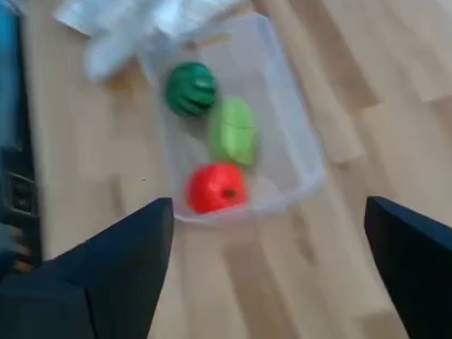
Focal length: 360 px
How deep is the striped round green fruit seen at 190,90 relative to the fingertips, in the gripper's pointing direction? The striped round green fruit seen at 190,90: 27.5 cm.
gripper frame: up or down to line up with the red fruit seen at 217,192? In the tool frame, the vertical direction toward the red fruit seen at 217,192 is down.
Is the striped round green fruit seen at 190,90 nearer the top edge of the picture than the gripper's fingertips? Yes.
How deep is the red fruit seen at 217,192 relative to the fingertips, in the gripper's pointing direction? The red fruit seen at 217,192: 20.1 cm.
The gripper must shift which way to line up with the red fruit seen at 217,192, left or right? Pretty sure it's left.
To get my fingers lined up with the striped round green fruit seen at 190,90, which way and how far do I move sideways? 6.2 cm to the left.
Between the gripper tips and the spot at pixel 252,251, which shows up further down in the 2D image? In the 2D image, the spot at pixel 252,251 appears further down.
